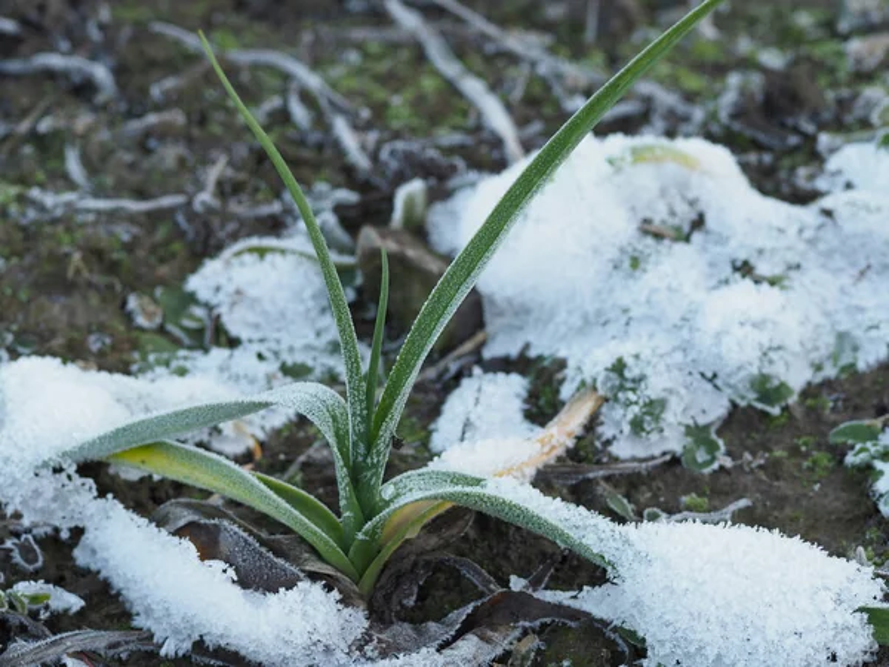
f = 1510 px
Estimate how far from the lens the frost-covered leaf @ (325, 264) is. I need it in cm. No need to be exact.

50 cm

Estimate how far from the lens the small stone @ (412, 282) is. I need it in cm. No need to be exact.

66 cm

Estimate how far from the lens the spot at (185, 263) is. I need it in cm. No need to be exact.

72 cm

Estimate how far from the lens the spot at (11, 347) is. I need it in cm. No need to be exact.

65 cm

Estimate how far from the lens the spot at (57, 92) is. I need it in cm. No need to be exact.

85 cm

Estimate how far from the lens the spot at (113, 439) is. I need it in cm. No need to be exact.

55 cm

